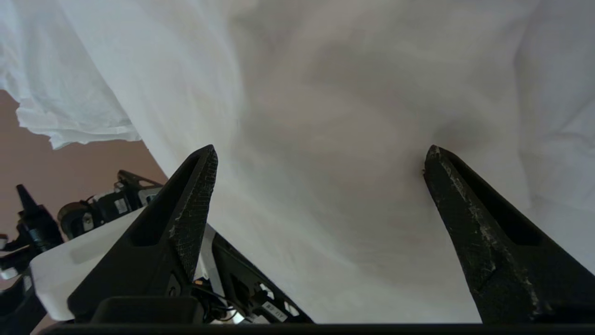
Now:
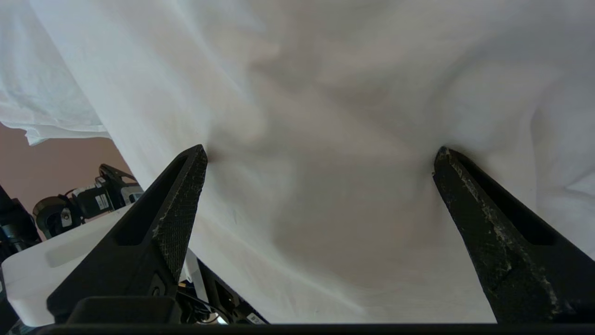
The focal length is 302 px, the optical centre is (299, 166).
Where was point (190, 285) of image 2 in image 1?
[206, 282]
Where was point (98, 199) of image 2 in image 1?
[117, 204]
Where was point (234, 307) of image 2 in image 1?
[250, 297]
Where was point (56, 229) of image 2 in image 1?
[78, 232]
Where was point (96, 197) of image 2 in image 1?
[116, 201]
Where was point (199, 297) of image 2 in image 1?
[215, 291]
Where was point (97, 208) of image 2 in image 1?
[116, 212]
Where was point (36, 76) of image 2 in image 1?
[59, 79]
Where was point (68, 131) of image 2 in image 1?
[88, 134]
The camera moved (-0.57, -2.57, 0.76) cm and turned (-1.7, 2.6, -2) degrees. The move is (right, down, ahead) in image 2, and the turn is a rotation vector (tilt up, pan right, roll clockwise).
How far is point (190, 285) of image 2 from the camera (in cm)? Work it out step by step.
Match in image 1: (206, 282)
Lens distortion: small
Corrected for the turn = (206, 282) rotated by (1.7, -2.6, 2) degrees = (188, 270)
Disparity in y = 270 - 285 = -15 px
Pixels from centre = 270 - 166 = 104 px
Depth = (focal length * move down - pixels from centre * move ahead) / disparity = (302 * (-2.57) - 104 * 0.76) / (-15) = (-776.14 - 79.04) / (-15) = -855.18 / (-15) = 57.0 cm
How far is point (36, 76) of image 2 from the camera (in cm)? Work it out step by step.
Match in image 1: (59, 79)
Lens distortion: small
Corrected for the turn = (59, 79) rotated by (1.7, -2.6, 2) degrees = (37, 57)
Disparity in y = 57 - 76 = -19 px
Pixels from centre = 57 - 166 = -109 px
Depth = (focal length * move down - pixels from centre * move ahead) / disparity = (302 * (-2.57) - (-109) * 0.76) / (-19) = (-776.14 - (-82.84)) / (-19) = -693.3 / (-19) = 36.5 cm
